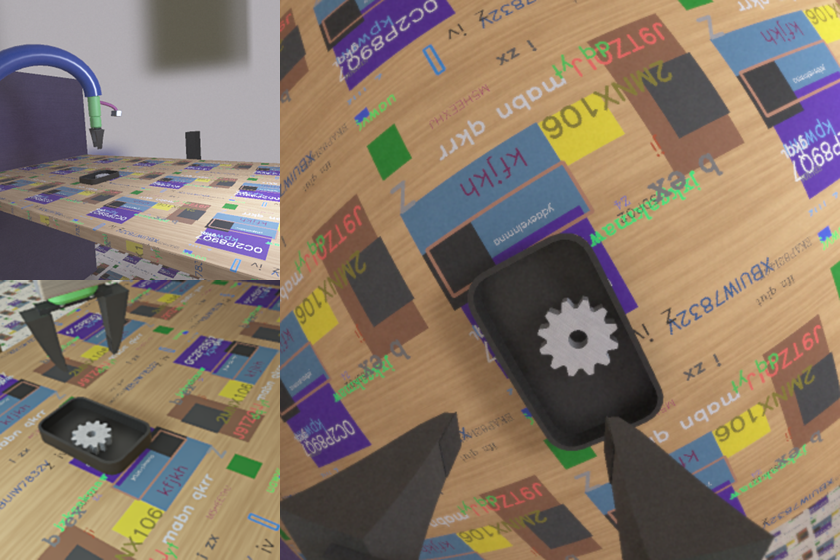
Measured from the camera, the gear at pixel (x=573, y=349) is 238 mm away.
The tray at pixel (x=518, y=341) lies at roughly 255 mm from the camera.
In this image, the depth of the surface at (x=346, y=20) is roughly 227 mm.
